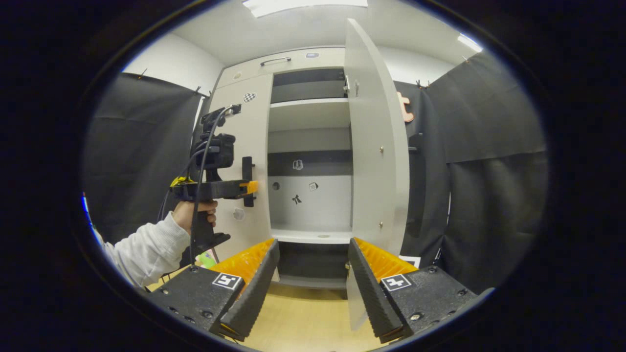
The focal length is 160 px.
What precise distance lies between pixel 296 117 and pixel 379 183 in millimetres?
450

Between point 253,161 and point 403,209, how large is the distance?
15.37 inches

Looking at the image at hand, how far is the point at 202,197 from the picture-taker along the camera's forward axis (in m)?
0.20

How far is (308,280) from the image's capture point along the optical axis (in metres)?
0.51

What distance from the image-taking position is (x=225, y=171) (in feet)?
1.38

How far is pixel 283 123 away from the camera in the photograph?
0.57 metres

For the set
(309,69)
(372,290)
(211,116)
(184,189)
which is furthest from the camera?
(309,69)

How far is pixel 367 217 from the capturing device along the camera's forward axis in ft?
0.77

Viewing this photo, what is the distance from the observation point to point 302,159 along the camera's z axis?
692 mm

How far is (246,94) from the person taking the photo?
16.10 inches

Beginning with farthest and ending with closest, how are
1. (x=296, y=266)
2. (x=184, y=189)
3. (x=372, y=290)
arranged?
(x=296, y=266) > (x=184, y=189) > (x=372, y=290)

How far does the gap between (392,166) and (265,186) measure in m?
0.35

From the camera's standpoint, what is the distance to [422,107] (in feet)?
2.65

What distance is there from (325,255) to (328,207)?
25.8 centimetres

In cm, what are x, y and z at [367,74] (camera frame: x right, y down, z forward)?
(7.4, -16.7, 16.2)

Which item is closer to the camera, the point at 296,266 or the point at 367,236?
the point at 367,236

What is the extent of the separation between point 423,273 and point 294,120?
59.7cm

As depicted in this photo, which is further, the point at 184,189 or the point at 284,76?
the point at 284,76

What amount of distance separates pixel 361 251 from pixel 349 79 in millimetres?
398

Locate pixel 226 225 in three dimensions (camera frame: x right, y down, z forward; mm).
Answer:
(-286, 167, 434)

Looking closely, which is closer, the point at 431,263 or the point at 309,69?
the point at 309,69

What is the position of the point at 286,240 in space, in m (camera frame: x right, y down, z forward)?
(-0.087, 0.220, 0.460)
